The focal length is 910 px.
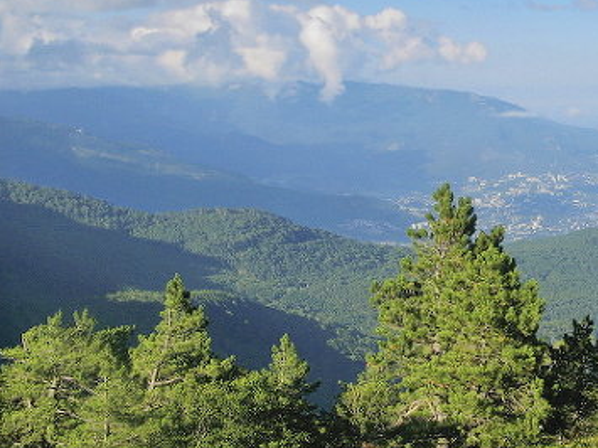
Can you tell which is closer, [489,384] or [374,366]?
[489,384]

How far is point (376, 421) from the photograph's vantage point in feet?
184

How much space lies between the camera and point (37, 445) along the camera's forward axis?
52.2 m

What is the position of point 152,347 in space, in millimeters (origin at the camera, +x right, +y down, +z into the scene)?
(-7662, 6442, 47308)

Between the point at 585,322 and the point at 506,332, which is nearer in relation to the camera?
the point at 506,332

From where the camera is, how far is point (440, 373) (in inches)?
1798

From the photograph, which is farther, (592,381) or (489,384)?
(592,381)

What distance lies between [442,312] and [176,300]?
1272cm

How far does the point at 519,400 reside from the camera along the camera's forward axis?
146 feet

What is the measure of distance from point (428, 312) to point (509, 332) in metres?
7.57

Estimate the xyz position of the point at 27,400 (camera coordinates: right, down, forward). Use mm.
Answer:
(-15990, 10610, 52595)

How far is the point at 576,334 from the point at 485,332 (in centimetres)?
1026

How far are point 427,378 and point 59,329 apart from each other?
19422 mm

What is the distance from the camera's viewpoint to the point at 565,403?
49.3 m

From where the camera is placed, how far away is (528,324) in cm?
4374

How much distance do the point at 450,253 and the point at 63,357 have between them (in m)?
21.1

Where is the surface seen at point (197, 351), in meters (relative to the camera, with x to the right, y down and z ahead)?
(-5.32, 6.49, 47.21)

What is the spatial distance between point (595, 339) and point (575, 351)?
8663 millimetres

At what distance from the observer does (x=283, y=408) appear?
4805cm

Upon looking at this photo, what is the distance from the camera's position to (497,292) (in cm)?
4336

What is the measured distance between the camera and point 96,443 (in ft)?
141
